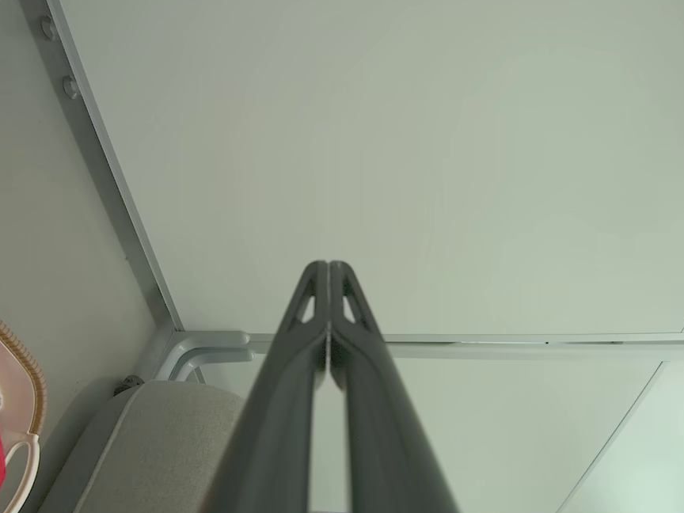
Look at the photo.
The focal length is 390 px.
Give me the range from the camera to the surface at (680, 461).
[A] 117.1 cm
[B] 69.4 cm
[A] 117.1 cm
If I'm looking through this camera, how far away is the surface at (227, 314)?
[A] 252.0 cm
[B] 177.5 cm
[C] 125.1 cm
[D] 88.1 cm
[D] 88.1 cm
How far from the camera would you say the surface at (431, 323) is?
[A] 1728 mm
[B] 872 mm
[B] 872 mm
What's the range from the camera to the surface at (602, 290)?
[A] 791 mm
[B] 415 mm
[A] 791 mm
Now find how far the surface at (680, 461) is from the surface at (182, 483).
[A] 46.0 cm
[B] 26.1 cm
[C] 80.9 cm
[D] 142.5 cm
[D] 142.5 cm
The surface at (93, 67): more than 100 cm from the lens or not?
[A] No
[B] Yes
[A] No
